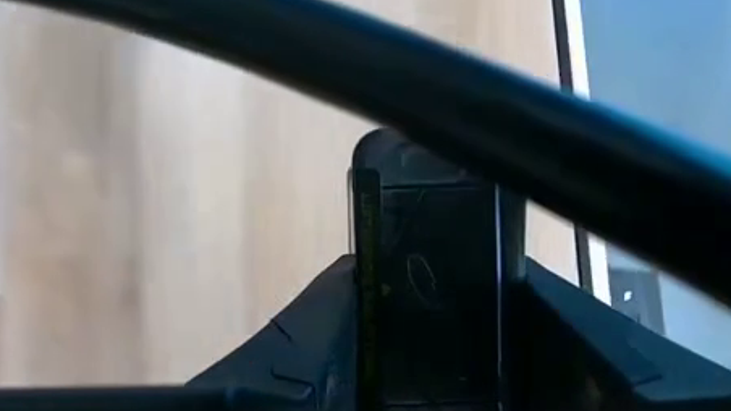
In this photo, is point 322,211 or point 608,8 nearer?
point 322,211

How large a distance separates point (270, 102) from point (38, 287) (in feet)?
0.468

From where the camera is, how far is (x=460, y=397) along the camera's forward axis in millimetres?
86

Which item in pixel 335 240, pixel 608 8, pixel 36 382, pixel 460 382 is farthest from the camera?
pixel 608 8

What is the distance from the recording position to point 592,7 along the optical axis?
4.767ft

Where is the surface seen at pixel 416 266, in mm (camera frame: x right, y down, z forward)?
(9, 10, 88)

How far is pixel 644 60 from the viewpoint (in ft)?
4.833

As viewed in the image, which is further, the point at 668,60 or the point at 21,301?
the point at 668,60

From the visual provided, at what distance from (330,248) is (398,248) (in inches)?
5.61

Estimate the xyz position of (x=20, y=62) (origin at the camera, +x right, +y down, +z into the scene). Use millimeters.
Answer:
(-168, -70, 259)

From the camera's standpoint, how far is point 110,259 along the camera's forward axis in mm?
259

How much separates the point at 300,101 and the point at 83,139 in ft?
0.375

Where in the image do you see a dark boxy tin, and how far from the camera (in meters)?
[439, 306], 0.087 meters

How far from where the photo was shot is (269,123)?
9.00 inches

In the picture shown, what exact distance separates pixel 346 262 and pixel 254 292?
0.430 ft

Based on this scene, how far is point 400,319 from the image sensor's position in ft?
0.288

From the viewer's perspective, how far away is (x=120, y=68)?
26.5 centimetres

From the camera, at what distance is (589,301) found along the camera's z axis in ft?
0.265
